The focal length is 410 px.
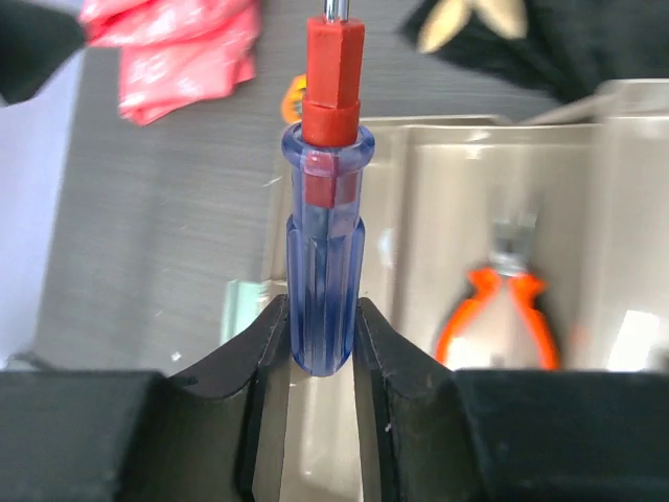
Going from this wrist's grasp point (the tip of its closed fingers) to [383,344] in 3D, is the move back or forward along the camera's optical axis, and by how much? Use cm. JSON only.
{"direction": "back", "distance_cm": 5.3}

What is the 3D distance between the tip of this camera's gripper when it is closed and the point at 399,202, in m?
0.183

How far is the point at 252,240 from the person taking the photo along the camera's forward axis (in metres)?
0.552

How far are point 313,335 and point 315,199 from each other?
0.044m

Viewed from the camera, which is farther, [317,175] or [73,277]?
[73,277]

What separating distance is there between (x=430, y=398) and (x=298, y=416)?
0.484m

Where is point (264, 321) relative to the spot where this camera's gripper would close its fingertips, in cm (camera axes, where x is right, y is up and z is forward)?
(-1.6, -0.1, -3.5)

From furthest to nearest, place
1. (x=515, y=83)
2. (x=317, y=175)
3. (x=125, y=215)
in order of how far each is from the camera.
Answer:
(x=125, y=215), (x=515, y=83), (x=317, y=175)

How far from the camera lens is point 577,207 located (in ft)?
0.965

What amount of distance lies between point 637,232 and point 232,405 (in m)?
0.255

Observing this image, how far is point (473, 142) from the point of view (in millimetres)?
318

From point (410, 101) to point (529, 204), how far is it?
227 millimetres

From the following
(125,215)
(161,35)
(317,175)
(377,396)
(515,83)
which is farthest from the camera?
(125,215)

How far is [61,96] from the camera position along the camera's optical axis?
2.340 feet

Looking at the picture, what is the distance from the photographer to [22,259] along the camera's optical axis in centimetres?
72.5

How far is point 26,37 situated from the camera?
21.2cm

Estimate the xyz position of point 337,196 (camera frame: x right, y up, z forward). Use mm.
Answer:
(2, 14, 95)

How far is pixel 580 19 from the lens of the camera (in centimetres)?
32.7

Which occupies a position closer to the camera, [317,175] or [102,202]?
[317,175]

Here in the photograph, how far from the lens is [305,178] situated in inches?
3.61

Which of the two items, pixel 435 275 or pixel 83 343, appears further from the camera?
pixel 83 343

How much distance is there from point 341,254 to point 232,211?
48.3 cm

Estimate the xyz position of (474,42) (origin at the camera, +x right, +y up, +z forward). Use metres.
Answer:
(0.156, 0.230, 0.438)

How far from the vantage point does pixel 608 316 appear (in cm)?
23.2

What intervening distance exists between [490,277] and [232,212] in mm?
373

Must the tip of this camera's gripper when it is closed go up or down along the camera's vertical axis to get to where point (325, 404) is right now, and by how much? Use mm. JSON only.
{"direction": "down", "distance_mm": 162}

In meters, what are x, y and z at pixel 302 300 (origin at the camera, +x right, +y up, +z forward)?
(-0.007, -0.013, 0.115)
